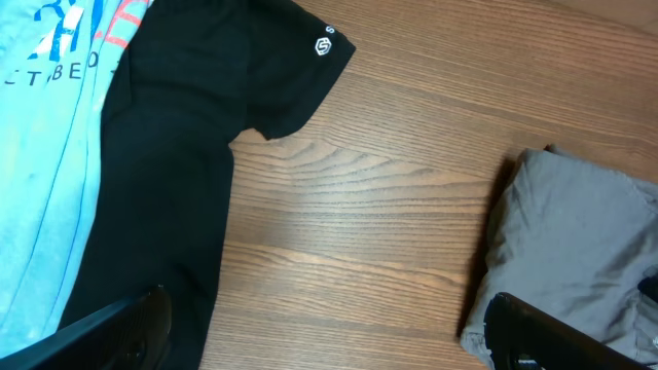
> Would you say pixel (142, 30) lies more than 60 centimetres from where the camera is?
no
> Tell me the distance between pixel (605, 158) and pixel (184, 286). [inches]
21.7 inches
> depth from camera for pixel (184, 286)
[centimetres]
32.9 centimetres
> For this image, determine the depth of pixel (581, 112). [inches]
17.6 inches
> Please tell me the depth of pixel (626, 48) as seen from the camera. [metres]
0.463 metres
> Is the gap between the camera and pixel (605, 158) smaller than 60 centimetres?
yes
